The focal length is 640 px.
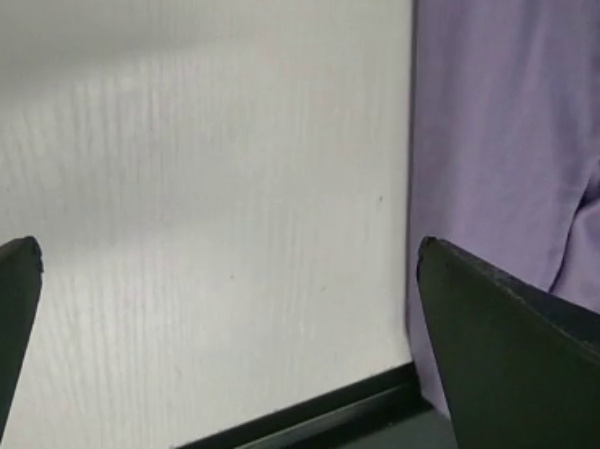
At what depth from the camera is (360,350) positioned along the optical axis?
305 mm

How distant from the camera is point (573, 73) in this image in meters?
0.278

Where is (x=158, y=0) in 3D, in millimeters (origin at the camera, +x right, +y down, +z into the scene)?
(-41, -64, 178)

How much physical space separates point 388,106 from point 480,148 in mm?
54

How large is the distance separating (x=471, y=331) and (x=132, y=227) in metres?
0.125

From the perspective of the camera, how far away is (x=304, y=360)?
0.950 ft

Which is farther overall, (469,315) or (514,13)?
(514,13)

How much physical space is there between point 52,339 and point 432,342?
134 mm

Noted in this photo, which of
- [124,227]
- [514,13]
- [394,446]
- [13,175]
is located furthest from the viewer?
[394,446]

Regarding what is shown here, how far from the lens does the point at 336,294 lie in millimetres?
278

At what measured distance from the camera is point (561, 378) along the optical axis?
9.1 cm

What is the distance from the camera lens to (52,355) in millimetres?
220

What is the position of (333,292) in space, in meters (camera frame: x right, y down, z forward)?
(0.013, 0.029, 0.277)

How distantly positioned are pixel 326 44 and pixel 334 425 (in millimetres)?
199

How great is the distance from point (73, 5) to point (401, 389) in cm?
25.4

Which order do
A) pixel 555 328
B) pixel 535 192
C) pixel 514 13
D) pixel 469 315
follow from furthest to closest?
pixel 535 192 > pixel 514 13 > pixel 469 315 > pixel 555 328

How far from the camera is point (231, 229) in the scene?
0.233m

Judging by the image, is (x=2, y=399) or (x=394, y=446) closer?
(x=2, y=399)

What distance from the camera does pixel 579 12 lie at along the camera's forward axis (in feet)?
0.858

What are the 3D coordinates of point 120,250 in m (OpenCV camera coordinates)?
(-0.061, 0.009, 0.213)

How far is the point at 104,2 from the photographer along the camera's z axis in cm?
17.0

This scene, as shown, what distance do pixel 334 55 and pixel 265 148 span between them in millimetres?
40
